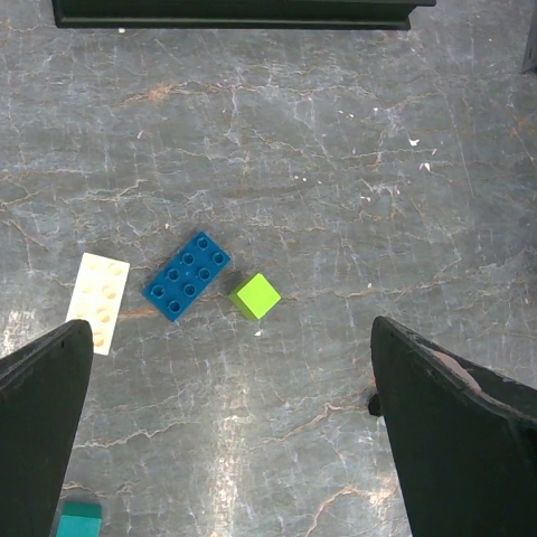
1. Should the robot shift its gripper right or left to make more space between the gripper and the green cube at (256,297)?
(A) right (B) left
B
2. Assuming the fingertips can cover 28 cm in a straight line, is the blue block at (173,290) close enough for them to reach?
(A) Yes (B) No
A
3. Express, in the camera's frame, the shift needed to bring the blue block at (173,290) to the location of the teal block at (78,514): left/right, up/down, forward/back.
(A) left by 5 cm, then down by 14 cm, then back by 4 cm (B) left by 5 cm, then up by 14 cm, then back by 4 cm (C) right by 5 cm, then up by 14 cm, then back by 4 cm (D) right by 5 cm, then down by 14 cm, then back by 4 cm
A
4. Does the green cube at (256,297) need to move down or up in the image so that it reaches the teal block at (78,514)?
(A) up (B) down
B
